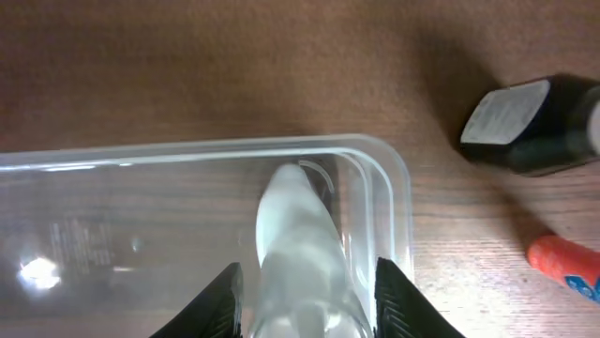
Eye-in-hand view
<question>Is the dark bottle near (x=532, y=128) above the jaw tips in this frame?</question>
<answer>Yes.</answer>
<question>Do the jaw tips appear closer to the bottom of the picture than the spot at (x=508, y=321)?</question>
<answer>No.</answer>
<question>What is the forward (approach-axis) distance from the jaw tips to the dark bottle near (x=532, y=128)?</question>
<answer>Around 6.3 cm forward.</answer>
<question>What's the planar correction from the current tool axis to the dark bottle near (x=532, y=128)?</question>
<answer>Aligning the claw with the dark bottle near (x=532, y=128) in the gripper's frame takes 10.8 cm to the right and 3.0 cm up.</answer>
